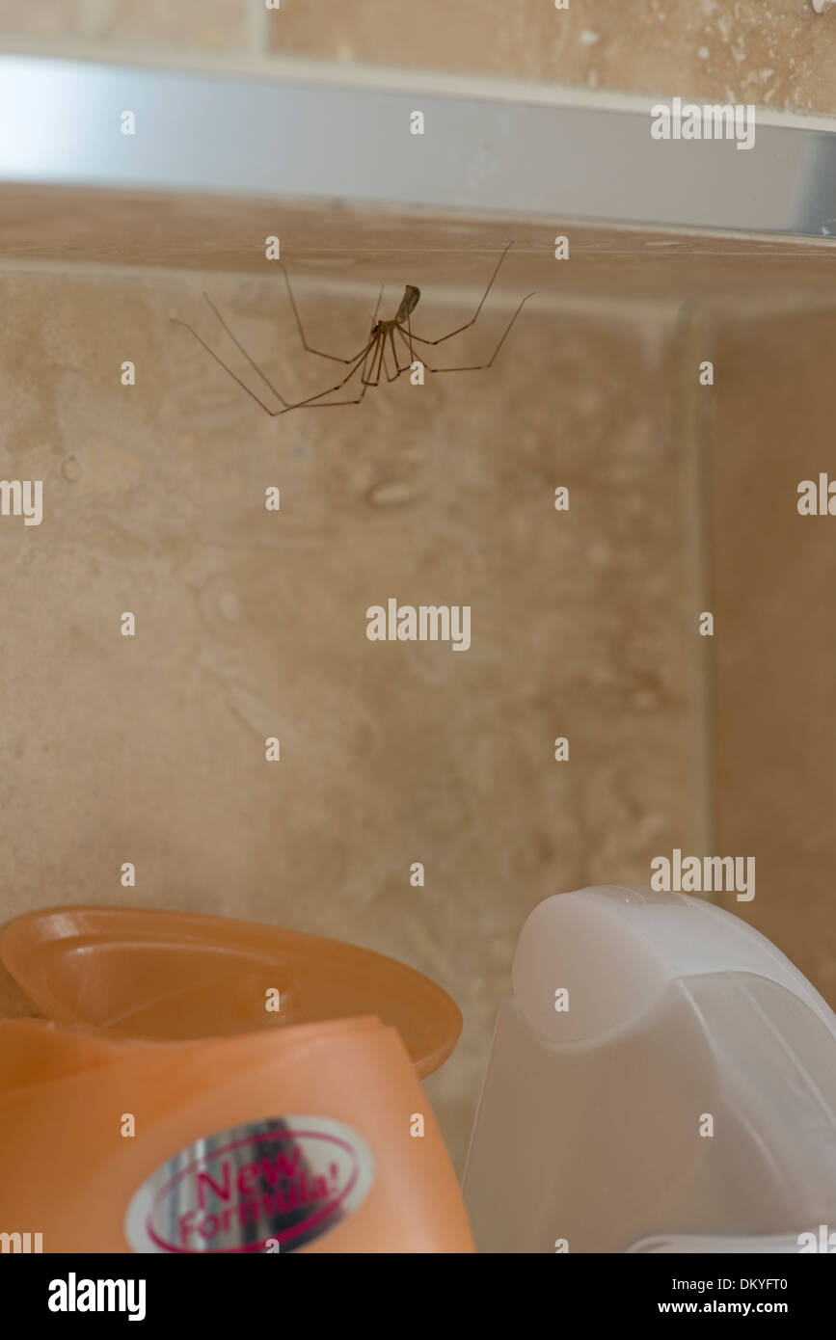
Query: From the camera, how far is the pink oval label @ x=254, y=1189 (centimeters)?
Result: Approximately 25.1 cm
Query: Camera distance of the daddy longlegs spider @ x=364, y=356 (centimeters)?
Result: Approximately 34.6 cm
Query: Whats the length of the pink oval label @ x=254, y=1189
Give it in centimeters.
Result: Approximately 3.3 cm
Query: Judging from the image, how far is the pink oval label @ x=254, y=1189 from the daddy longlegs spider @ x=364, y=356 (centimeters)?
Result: Approximately 15.7 cm
